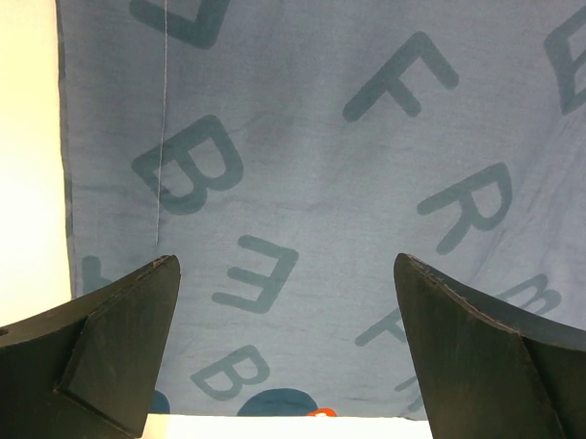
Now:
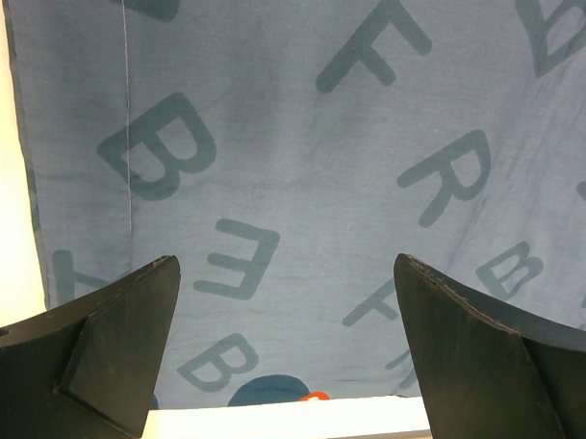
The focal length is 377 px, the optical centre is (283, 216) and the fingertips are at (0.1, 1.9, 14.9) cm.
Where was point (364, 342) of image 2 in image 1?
[374, 362]
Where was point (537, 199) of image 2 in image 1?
[557, 233]
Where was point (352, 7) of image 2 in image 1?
[383, 41]
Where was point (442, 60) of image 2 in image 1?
[468, 94]
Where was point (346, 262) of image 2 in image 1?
[362, 283]
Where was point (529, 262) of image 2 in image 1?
[547, 294]
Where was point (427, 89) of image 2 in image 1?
[452, 121]
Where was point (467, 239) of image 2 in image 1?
[484, 268]
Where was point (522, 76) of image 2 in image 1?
[547, 113]
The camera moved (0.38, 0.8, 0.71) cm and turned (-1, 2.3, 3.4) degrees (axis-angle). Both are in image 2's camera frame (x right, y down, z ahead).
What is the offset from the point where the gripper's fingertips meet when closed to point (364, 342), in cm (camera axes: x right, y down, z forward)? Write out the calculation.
In image 1: (374, 362)
Lens distortion: small
Without the rotation = (374, 362) rotated by (1, -2.3, -3.4) degrees = (366, 348)
Parallax in y = 348 - 342 = 6 px, too small to triangulate
Estimated depth: about 30.3 cm
Right of the camera = (x - centre x) * depth / focal length = (364 - 283) * 30.3 / 377 = 6.5 cm
Down from the camera = (y - centre y) * depth / focal length = (342 - 216) * 30.3 / 377 = 10.1 cm
Offset = (right, down, depth) - fingertips = (6.5, 10.1, 30.3) - (0.1, 1.9, 14.9) = (6.4, 8.2, 15.4) cm
If I closed now, would that point be between the fingertips? no
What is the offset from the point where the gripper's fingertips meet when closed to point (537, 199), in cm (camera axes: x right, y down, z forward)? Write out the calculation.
In image 1: (557, 233)
Lens distortion: small
Without the rotation = (557, 233) rotated by (1, -2.3, -3.4) degrees = (535, 211)
Parallax in y = 211 - 199 = 12 px
Pixels from centre = 211 - 216 = -5 px
Depth = (focal length * move down - pixels from centre * move ahead) / parallax = (377 * 0.8 - (-5) * 0.71) / 12 = (301.6 - (-3.55)) / 12 = 305.15 / 12 = 25.4 cm
Right of the camera: about 17.3 cm
Down from the camera: about -1.1 cm
Offset = (right, down, depth) - fingertips = (17.3, -1.1, 25.4) - (0.1, 1.9, 14.9) = (17.2, -3.0, 10.5) cm
If I closed now, would that point be between the fingertips? no
